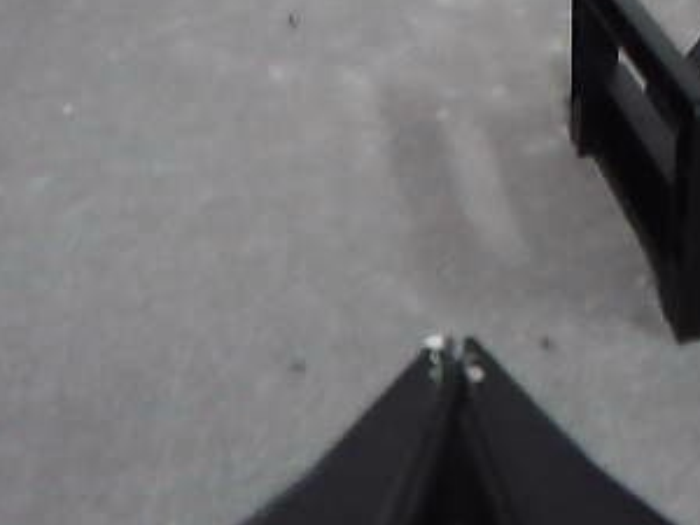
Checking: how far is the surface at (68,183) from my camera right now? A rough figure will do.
41 centimetres
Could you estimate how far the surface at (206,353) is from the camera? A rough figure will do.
32 centimetres
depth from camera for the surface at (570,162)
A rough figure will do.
39 centimetres
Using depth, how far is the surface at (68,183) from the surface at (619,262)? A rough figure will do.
21 centimetres
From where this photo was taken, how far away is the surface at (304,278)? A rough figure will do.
35 centimetres
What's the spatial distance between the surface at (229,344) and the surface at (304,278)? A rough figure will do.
4 centimetres
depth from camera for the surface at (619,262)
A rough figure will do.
34 centimetres
